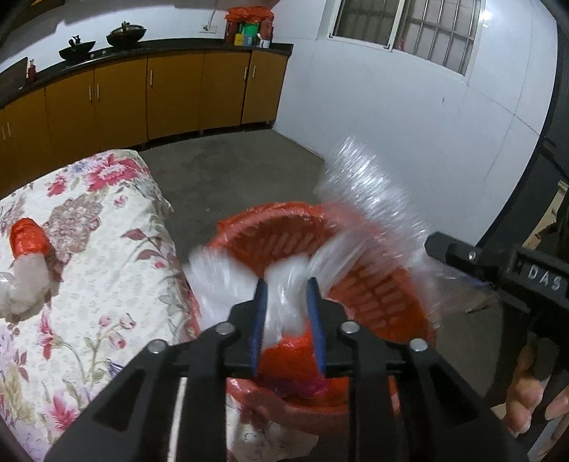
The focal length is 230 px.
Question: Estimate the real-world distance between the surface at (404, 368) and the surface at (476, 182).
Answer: 51.3 inches

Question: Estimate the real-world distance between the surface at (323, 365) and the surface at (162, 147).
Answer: 68.4 inches

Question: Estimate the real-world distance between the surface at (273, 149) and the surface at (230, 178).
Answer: 21.8 inches

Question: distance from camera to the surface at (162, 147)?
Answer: 55.1 inches

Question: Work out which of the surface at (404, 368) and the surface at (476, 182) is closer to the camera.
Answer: the surface at (404, 368)

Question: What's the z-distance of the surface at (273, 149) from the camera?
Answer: 64.8 inches

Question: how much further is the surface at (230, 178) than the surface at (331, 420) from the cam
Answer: 44.5 inches

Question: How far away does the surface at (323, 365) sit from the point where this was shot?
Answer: 2.6 inches

